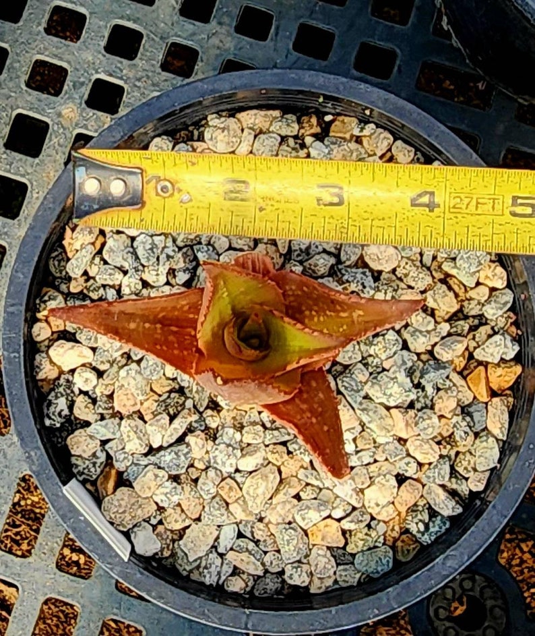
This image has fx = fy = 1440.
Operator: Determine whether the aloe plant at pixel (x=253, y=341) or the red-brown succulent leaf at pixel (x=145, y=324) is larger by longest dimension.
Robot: aloe plant
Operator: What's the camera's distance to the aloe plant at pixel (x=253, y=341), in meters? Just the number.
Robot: 0.375
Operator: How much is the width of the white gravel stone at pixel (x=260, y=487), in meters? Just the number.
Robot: 0.009
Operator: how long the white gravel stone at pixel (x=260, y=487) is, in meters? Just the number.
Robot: 0.015
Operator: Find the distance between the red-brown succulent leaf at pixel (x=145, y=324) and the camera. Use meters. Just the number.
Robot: 0.393
